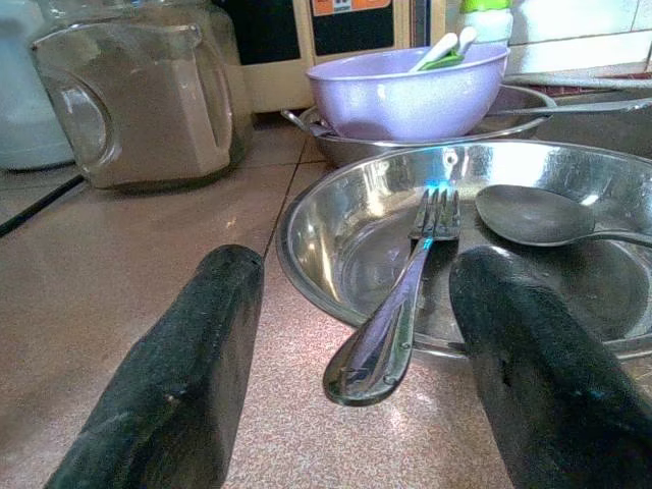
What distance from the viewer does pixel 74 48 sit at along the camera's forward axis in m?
0.253

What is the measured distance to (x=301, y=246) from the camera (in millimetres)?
172

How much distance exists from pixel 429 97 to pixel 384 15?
160mm

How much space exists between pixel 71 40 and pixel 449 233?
25.2cm

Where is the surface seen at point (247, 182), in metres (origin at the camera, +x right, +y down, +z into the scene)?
(-0.060, -0.047, 0.310)

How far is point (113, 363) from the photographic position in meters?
0.164

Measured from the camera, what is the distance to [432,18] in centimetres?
36.5

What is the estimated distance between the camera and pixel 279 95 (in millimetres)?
399

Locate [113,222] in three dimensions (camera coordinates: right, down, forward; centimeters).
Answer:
(-14.6, -1.5, 28.0)

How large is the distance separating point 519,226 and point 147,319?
17.6cm

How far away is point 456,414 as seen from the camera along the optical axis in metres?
0.125

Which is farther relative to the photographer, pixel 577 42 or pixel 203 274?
pixel 577 42

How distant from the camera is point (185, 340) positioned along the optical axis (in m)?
0.064

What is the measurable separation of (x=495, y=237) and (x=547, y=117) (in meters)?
0.114

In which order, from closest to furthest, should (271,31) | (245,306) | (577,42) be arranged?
(245,306)
(271,31)
(577,42)

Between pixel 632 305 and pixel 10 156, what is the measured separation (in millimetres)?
497

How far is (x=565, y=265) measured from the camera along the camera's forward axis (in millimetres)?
173

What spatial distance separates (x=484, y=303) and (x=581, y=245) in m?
0.124

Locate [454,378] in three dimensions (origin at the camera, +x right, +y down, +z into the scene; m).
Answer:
(0.043, 0.044, 0.135)

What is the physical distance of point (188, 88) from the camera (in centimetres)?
27.3

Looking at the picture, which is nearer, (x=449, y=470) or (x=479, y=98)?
(x=449, y=470)

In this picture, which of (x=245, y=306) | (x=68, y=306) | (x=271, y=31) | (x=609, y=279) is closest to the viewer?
(x=245, y=306)

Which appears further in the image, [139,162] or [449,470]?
[139,162]
